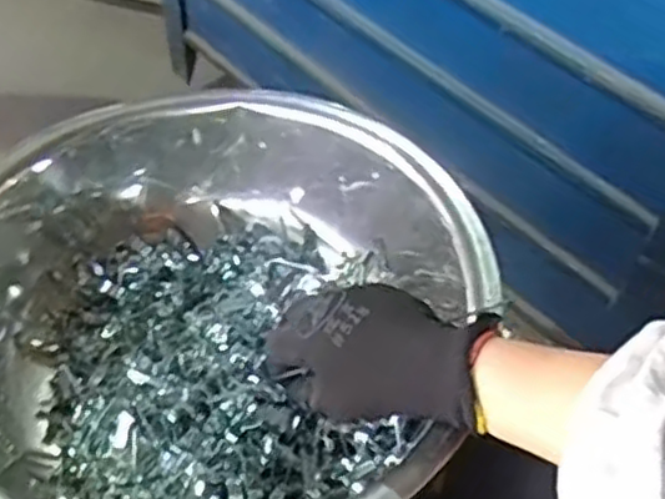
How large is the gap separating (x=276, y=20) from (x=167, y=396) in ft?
2.87

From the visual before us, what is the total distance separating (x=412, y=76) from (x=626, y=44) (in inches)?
13.03

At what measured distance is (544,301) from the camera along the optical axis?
1160 mm

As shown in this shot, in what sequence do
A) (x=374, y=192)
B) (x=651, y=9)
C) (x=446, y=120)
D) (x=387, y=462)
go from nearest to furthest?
1. (x=387, y=462)
2. (x=374, y=192)
3. (x=651, y=9)
4. (x=446, y=120)

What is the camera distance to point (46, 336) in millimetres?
639

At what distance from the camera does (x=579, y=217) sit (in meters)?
1.04

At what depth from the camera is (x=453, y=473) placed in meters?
0.58

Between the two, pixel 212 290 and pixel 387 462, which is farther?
pixel 212 290

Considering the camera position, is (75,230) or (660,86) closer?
(75,230)

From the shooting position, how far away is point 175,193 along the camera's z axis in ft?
2.30

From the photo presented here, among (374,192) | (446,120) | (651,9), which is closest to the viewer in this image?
(374,192)

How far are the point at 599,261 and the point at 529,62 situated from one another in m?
0.24

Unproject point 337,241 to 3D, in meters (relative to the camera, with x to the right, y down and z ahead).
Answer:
(0.003, -0.006, 0.684)

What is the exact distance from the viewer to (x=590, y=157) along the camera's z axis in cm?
98.1

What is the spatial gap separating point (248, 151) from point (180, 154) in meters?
0.06

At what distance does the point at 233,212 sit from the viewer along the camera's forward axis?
2.301 feet

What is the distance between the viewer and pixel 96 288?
0.65 m

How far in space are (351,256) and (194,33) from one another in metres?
0.99

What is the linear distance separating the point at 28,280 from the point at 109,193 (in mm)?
96

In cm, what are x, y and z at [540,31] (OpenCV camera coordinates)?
(21.3, -22.4, 94.5)

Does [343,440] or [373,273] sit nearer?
[343,440]

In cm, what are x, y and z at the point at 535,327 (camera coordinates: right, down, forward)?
(27.6, 10.9, 120.6)

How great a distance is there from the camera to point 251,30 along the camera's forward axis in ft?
4.56
